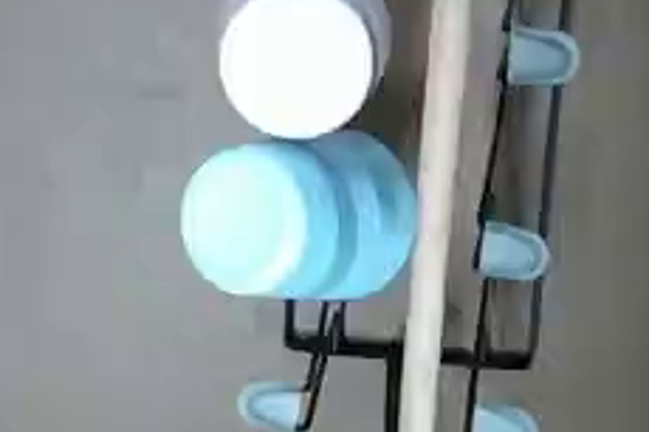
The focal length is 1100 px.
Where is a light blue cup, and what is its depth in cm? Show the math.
Pixel: (283, 218)
Endpoints: (299, 142), (299, 297)
Span in the image = 297 - 142 = 155 px
Physical span ≈ 6.0 cm
Distance from the camera = focal length × physical span / span in the image = 1100 × 6.0 / 155 = 42.6 cm
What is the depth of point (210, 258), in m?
0.41
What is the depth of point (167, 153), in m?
0.58
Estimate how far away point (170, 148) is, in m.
0.58
